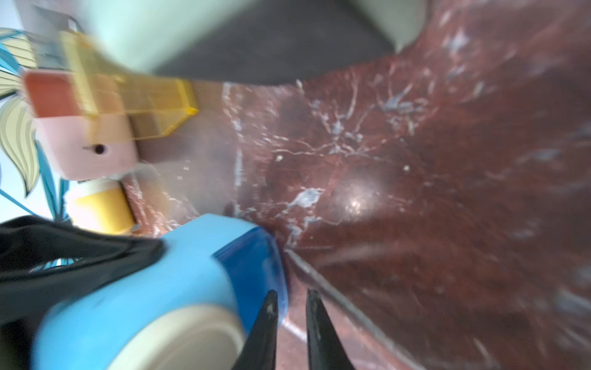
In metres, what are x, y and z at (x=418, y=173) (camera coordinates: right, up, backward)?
(0.040, 0.002, -0.064)

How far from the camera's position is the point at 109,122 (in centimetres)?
17.3

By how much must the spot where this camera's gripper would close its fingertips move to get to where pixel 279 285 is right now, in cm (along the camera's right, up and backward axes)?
(-0.7, -0.1, -1.6)

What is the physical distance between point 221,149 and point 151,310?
78 millimetres

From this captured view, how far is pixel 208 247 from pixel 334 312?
6.7 cm

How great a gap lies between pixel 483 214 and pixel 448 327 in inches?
1.59

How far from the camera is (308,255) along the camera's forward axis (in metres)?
0.10

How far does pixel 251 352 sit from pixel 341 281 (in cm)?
4.7

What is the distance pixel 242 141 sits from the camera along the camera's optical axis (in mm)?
108

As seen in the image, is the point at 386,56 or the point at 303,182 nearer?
the point at 386,56

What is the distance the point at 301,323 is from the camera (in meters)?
0.12

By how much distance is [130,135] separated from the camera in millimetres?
188

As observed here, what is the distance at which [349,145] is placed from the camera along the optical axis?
0.245 ft

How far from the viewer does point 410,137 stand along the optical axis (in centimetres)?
6.3

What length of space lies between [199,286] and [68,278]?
4.4cm

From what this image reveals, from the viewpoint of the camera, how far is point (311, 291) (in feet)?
0.30

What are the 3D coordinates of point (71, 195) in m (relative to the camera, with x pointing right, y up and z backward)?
(-0.247, -0.013, -0.233)

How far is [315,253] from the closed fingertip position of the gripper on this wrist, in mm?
23

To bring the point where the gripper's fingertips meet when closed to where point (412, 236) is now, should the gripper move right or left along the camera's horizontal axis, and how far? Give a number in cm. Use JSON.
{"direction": "right", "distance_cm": 4.0}

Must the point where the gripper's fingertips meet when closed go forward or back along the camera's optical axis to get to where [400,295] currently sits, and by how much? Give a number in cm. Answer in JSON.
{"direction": "back", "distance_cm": 1.7}

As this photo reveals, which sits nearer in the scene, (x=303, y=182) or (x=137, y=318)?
(x=137, y=318)

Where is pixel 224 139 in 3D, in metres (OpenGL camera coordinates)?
(-0.037, 0.022, -0.116)

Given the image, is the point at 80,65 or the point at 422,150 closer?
the point at 422,150

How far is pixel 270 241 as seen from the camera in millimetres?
111

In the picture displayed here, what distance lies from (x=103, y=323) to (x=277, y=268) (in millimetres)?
69
